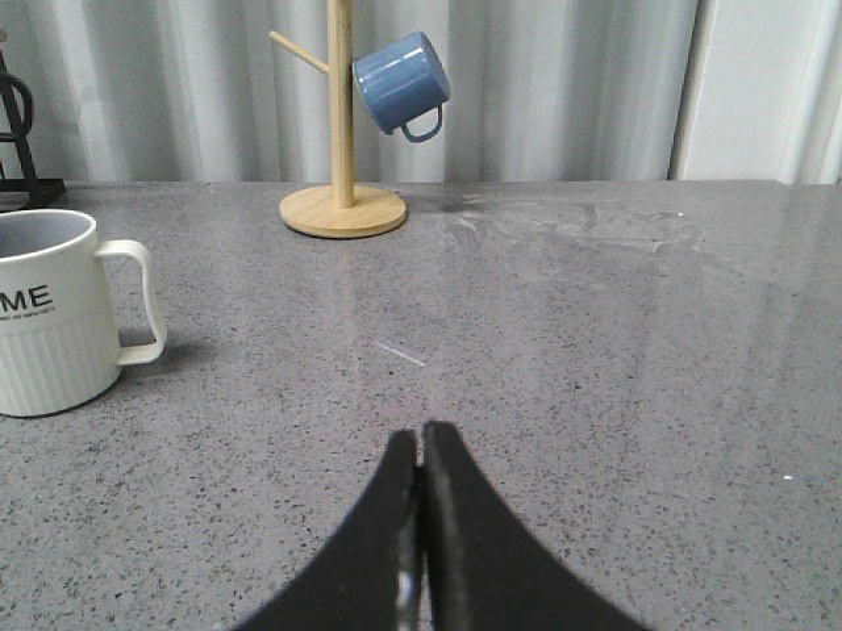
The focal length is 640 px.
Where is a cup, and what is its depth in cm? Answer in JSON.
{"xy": [62, 355], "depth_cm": 34.4}
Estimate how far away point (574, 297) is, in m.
0.49
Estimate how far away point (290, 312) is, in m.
0.47
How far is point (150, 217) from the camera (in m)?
0.65
